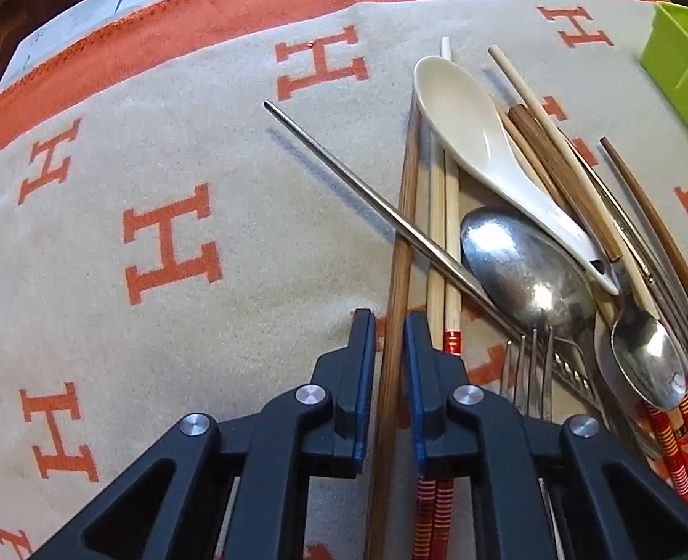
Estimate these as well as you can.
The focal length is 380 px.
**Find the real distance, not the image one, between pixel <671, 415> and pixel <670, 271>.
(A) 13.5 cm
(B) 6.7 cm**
(B) 6.7 cm

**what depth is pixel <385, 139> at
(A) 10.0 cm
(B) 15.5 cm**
(B) 15.5 cm

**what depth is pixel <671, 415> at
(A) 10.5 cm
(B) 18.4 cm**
(A) 10.5 cm

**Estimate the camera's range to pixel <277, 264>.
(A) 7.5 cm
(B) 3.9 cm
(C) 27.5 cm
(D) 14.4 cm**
(D) 14.4 cm

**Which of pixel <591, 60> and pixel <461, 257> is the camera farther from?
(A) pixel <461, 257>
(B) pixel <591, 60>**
(B) pixel <591, 60>

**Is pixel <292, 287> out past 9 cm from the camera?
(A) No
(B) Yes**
(B) Yes

